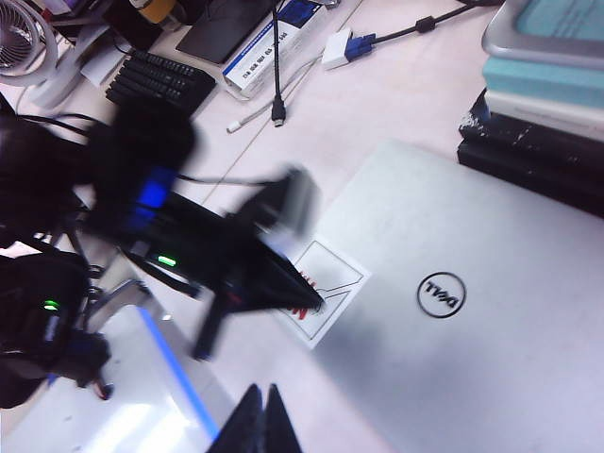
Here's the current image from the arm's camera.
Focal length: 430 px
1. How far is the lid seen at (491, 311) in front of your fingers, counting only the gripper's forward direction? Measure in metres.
0.192 metres.
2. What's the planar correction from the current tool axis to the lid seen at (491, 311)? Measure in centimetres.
Right 14.8 centimetres / down 15.1 centimetres.
